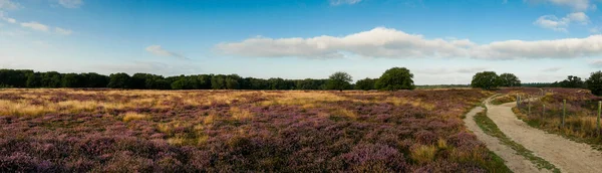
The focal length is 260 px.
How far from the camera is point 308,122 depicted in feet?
43.5

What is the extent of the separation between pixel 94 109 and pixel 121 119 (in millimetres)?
5582

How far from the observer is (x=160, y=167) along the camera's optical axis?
5.42 metres

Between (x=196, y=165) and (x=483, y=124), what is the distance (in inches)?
695

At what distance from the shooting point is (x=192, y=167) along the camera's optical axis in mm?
5742

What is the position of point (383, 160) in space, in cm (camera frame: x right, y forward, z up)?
(217, 677, -193)

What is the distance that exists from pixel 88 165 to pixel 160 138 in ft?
12.8

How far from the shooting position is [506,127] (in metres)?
15.4

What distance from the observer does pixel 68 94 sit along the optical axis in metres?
34.1

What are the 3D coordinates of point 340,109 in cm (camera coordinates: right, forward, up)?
(312, 2038, -178)

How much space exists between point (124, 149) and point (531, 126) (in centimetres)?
2099

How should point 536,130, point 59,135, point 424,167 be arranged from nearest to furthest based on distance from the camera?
point 424,167
point 59,135
point 536,130

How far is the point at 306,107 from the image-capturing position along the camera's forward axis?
848 inches

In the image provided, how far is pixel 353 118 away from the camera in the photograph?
53.3 feet

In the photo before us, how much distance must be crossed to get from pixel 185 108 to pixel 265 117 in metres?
8.47

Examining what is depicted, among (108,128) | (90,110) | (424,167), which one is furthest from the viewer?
(90,110)

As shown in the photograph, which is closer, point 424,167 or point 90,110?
point 424,167

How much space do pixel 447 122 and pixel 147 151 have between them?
15.5m

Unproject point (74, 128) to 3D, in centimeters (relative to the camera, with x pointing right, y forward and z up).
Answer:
(-973, 1112, -179)

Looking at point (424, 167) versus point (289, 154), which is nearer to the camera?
point (424, 167)

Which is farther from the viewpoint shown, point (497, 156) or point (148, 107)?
point (148, 107)

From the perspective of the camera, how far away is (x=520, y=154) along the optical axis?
9.14 meters

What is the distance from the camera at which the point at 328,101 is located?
1121 inches
